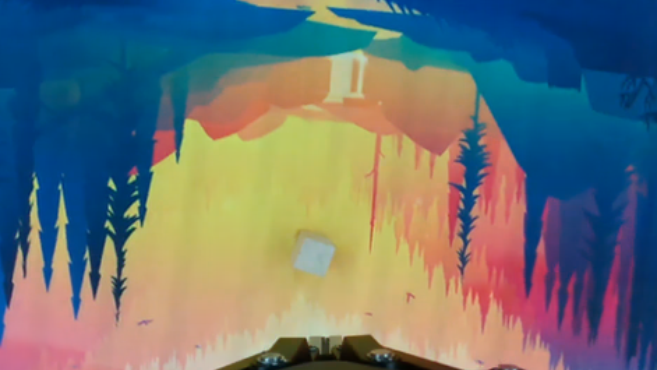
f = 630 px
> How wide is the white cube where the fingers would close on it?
2.2 centimeters
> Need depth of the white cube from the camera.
36.9 centimeters
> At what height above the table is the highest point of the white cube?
1.8 centimeters
